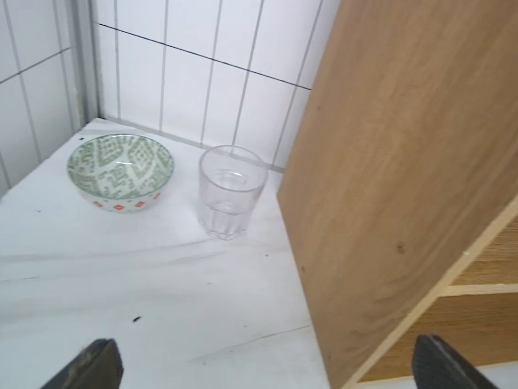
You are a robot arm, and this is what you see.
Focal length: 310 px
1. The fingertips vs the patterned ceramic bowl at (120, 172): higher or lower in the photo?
Lower
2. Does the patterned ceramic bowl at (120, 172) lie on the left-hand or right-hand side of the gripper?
left
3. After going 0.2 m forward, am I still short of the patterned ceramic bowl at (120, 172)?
Yes
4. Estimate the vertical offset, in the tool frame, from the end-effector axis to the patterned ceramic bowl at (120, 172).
0.104 m down
